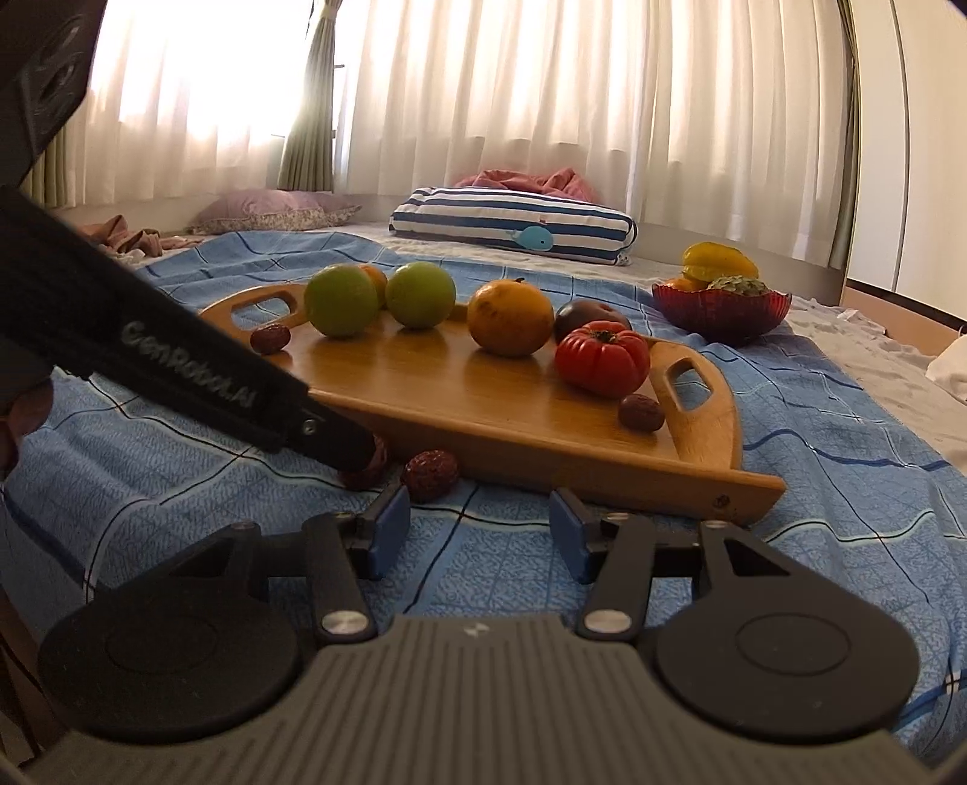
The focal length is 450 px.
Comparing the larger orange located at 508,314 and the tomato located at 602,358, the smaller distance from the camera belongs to the tomato.
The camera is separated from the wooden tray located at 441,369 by 0.305 m.
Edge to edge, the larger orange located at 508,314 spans 0.064 m.
